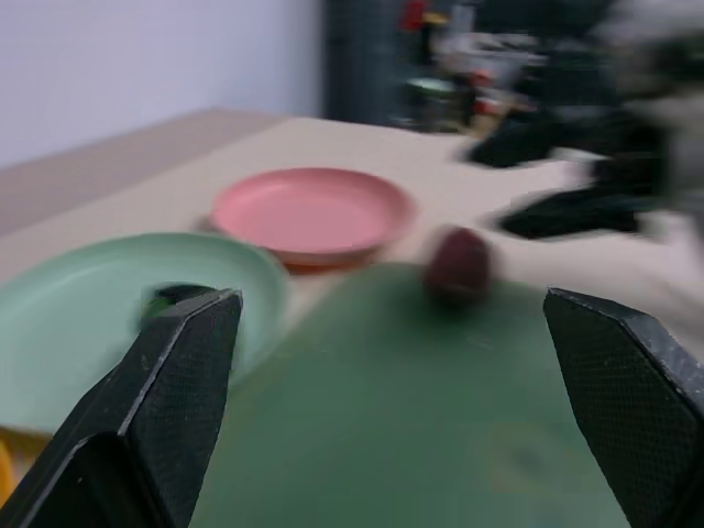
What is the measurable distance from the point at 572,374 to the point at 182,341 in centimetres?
7.6

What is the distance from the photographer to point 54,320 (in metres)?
0.282

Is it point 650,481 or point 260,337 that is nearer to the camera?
point 650,481

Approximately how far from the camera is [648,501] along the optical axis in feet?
0.220

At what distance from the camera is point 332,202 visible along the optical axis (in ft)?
1.524

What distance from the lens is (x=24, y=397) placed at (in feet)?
0.741

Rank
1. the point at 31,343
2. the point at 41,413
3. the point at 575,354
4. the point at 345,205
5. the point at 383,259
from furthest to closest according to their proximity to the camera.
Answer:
1. the point at 345,205
2. the point at 383,259
3. the point at 31,343
4. the point at 41,413
5. the point at 575,354

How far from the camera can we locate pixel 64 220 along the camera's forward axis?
0.430 metres

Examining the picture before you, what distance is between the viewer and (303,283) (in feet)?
1.096

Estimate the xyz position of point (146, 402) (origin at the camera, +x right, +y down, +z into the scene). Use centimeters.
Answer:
(-2.8, 1.9, 6.0)

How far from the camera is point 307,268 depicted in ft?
1.156

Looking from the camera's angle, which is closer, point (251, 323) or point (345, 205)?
point (251, 323)

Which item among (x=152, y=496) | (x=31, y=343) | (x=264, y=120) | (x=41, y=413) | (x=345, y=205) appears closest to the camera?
(x=152, y=496)

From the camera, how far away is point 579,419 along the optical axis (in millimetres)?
86

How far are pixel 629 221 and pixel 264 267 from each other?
9.02 inches

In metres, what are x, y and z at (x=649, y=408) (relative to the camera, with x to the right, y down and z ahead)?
(0.046, 0.022, 0.066)

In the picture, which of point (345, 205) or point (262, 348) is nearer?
point (262, 348)

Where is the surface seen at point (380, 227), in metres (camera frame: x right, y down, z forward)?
(0.028, -0.037, 0.414)

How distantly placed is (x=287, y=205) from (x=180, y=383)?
0.395m

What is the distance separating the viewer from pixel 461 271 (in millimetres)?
276

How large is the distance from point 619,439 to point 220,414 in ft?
0.238

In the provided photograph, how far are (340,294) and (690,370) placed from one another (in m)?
0.265
